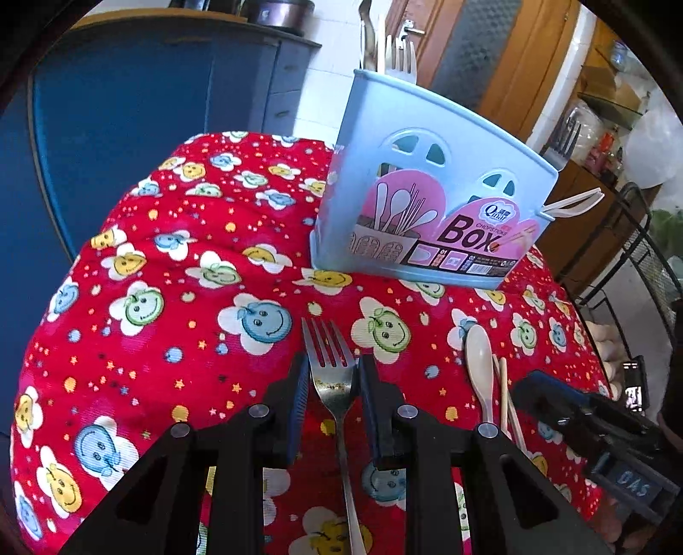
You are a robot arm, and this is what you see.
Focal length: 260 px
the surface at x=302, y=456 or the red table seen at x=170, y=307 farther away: The red table seen at x=170, y=307.
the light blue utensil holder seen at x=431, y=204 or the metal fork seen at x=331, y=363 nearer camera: The metal fork.
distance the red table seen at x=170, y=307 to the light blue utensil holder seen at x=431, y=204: 16.1 centimetres.
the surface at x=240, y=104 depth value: 63.6 centimetres.
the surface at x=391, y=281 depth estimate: 18.1 centimetres.
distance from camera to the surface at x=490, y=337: 18.4 centimetres.
